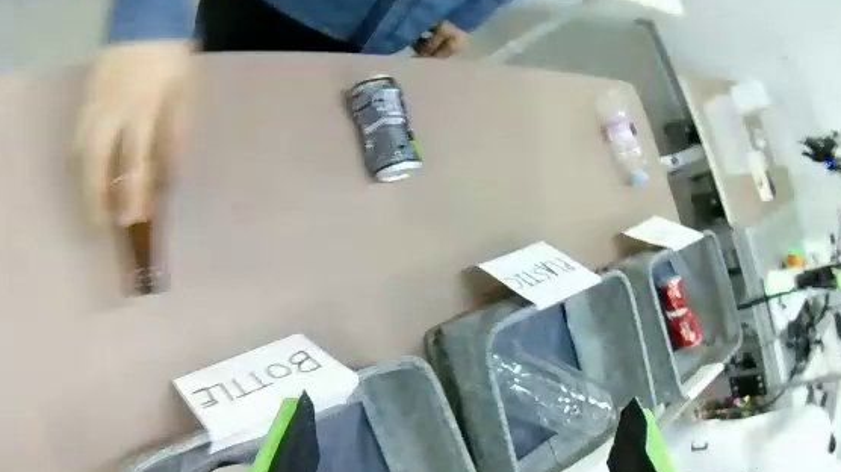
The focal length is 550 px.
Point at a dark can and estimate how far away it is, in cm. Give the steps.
Location: (380, 111)
Endpoints: (370, 79), (398, 180)
Apparent size = sqrt((398 - 370)^2 + (180 - 79)^2) = 105 px
Real size: about 11.8 cm
Depth = focal length * real size / apparent size = 550 * 11.8 / 105 = 61.8 cm
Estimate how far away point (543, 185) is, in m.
0.79
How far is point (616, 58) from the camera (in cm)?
290.8
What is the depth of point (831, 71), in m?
2.51
